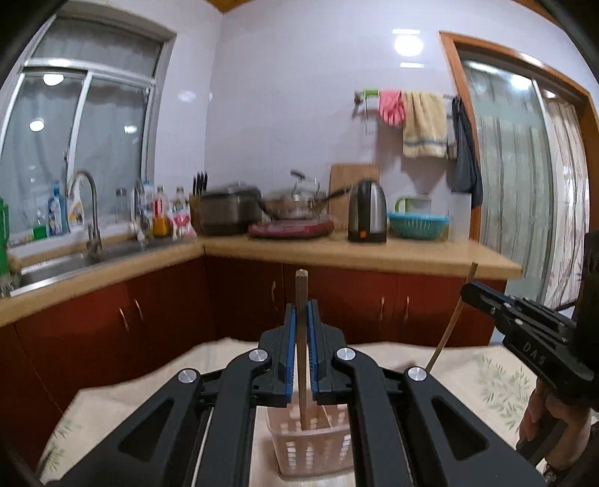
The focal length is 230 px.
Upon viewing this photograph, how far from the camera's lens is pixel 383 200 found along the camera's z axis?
0.771 metres

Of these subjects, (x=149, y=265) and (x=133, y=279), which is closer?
(x=133, y=279)

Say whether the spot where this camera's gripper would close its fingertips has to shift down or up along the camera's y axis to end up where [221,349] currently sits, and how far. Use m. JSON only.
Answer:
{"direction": "down", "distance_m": 0.213}

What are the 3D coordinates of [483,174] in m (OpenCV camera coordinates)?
(1.151, -0.488, 1.038)

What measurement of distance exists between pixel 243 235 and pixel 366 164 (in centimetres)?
70.3

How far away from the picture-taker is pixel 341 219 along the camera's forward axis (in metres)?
1.142

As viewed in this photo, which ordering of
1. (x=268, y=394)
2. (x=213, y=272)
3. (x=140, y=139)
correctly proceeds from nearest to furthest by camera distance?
(x=268, y=394) < (x=213, y=272) < (x=140, y=139)

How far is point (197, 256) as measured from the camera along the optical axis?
2.731ft

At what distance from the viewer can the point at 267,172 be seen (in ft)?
4.336

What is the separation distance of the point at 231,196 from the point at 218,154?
70.1 centimetres

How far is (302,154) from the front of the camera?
122.1 cm

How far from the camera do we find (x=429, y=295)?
582 mm

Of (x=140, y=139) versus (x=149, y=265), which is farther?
(x=140, y=139)

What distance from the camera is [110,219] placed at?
964 mm

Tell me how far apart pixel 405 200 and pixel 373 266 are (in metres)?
0.451

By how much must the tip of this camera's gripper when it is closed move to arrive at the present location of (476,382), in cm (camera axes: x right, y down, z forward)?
(36.1, 23.5, 17.8)

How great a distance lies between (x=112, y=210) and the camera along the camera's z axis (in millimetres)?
1005

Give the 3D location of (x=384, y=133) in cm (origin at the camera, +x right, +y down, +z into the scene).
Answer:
(43.5, -61.7, 102.6)

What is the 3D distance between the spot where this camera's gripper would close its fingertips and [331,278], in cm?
56.4

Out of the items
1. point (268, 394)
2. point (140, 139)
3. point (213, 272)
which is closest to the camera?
point (268, 394)

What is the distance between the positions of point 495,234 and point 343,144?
1121mm

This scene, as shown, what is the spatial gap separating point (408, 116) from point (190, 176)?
1387 millimetres

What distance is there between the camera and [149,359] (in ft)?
1.930

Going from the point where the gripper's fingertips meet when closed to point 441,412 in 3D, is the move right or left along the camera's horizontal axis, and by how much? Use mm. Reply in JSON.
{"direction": "right", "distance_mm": 41}

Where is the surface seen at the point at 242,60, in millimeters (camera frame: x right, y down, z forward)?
(-438, -1424, 1224)

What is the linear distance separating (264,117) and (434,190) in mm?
1084

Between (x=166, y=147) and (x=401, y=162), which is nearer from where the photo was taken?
(x=401, y=162)
